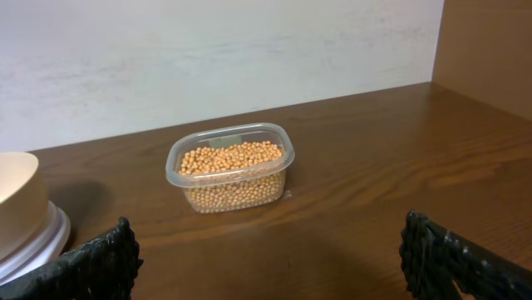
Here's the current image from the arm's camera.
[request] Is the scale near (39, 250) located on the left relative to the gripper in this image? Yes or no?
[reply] yes
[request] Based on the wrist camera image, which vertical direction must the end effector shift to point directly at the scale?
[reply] down
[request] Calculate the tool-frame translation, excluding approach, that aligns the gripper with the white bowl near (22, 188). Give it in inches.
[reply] left: 9.6 inches; down: 3.1 inches
